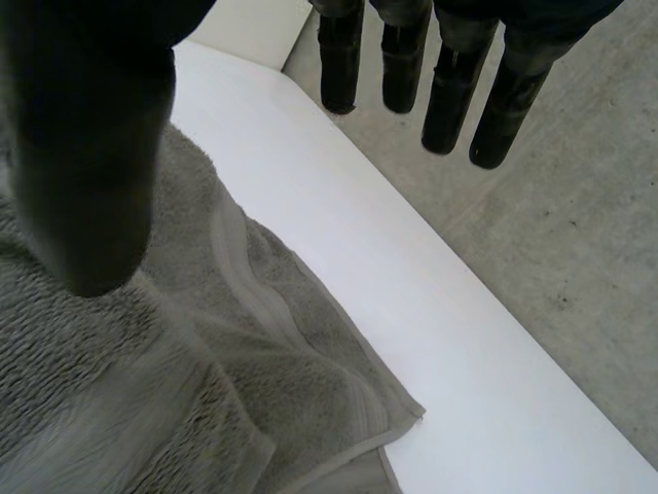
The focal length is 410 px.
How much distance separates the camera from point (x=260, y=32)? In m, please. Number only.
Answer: 0.865
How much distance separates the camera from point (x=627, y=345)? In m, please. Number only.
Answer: 0.568
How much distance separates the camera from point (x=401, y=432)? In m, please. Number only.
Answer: 0.343
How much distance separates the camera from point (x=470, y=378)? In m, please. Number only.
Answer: 0.471
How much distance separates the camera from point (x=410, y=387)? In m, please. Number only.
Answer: 0.403
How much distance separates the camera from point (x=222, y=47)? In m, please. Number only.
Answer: 0.837
